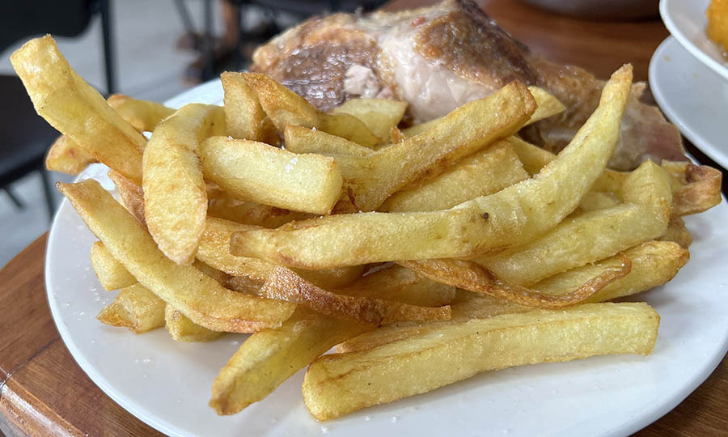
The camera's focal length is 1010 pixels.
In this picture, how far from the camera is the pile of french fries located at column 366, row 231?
roughly 0.265 m
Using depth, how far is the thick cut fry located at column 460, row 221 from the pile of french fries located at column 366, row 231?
roughly 0.026 m
